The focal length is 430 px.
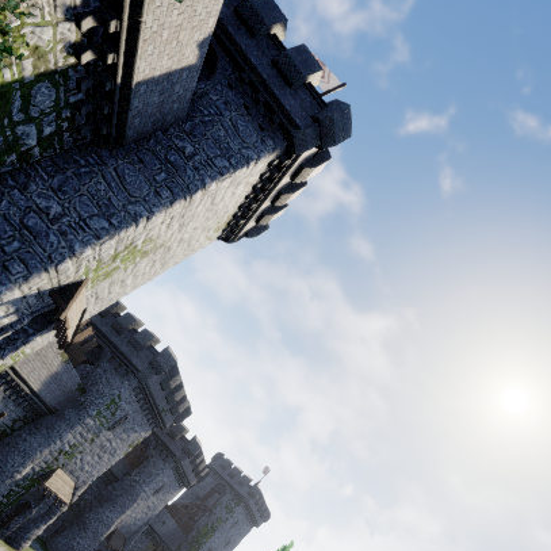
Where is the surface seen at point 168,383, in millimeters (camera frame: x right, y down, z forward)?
(-9156, 9526, 38401)

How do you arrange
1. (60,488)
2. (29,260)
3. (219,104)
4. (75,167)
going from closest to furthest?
(29,260) → (75,167) → (219,104) → (60,488)

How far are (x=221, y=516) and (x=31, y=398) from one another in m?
52.9

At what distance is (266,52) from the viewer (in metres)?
18.5

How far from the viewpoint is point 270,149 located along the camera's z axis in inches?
696

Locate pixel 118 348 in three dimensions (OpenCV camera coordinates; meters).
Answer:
(-13.08, 6.26, 37.74)

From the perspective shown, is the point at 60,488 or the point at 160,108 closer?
the point at 160,108

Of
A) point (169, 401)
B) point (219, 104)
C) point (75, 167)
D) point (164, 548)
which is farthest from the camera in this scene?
point (164, 548)

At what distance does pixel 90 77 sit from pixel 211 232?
1172cm

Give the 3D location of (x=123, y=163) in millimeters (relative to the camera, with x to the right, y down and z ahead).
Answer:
(-4921, -3674, 15044)

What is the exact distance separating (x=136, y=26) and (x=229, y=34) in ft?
26.9

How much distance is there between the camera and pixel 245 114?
17.6m

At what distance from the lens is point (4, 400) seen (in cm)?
2837

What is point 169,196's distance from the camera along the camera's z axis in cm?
1532

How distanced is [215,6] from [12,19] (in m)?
4.92

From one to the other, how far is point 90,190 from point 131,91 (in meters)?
3.42

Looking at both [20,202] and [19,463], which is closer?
[20,202]

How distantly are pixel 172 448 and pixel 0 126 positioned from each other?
4706 cm

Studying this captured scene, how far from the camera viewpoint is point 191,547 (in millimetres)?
68372

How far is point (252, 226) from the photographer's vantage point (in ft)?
88.8

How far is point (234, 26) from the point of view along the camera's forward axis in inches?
718

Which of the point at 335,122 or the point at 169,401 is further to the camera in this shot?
the point at 169,401

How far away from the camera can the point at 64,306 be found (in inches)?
583
